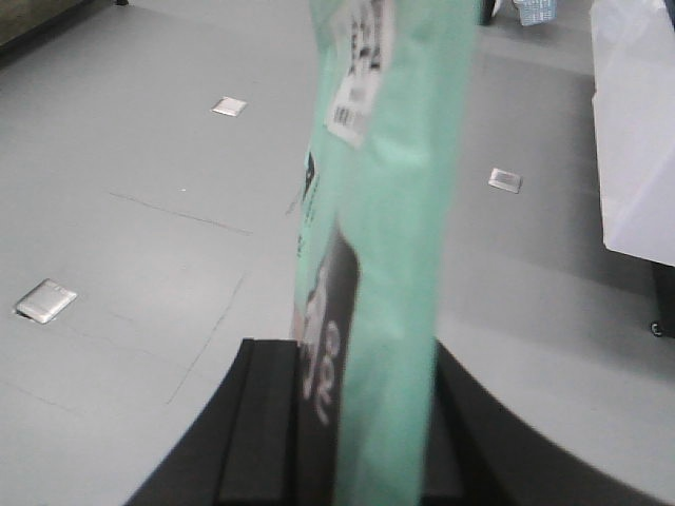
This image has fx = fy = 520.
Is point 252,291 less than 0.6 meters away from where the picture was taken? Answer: no
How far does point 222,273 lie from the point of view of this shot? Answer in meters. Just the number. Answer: 1.51
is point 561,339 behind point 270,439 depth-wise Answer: yes
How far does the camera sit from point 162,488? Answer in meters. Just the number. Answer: 0.08
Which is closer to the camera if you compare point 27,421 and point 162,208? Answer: point 27,421
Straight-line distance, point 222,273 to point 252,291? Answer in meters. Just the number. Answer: 0.11
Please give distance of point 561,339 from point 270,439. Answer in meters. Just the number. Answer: 1.50
